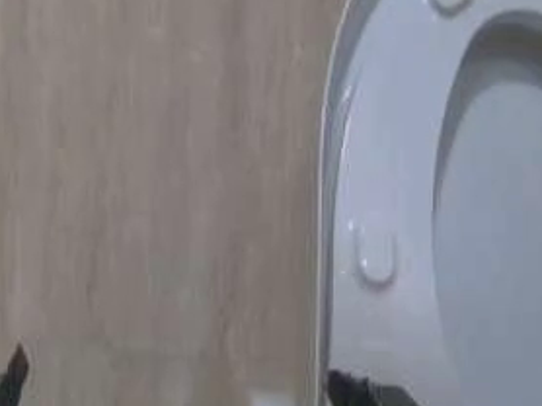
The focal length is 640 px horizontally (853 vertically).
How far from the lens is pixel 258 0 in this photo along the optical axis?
845mm

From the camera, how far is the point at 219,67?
0.823m

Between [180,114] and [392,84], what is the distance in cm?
32.2

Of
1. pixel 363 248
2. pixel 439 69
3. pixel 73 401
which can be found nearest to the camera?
pixel 363 248

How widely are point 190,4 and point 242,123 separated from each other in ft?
0.450

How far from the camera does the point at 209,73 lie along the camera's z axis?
0.820 m

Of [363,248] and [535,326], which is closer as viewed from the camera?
[363,248]

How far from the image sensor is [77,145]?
2.531 ft

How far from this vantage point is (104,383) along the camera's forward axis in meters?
0.749

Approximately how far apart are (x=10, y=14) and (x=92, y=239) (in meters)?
0.245

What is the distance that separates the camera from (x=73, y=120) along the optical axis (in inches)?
30.46

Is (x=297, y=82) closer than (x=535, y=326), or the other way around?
(x=535, y=326)

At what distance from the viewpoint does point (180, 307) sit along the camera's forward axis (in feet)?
2.559

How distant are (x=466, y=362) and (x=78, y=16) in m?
0.543

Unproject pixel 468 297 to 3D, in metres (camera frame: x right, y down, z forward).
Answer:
(0.166, 0.061, 0.591)

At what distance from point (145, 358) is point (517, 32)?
1.571ft

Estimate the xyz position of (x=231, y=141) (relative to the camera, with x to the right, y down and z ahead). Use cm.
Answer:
(-5.6, -6.0, 81.7)

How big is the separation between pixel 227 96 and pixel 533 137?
0.357 metres

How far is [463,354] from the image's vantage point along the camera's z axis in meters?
0.580

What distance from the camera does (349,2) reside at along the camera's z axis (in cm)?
59.5

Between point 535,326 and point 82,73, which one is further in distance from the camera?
point 82,73

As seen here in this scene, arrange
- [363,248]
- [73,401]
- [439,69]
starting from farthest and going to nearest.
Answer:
[73,401] > [439,69] > [363,248]

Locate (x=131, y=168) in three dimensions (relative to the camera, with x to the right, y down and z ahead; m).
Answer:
(-0.180, -0.033, 0.785)
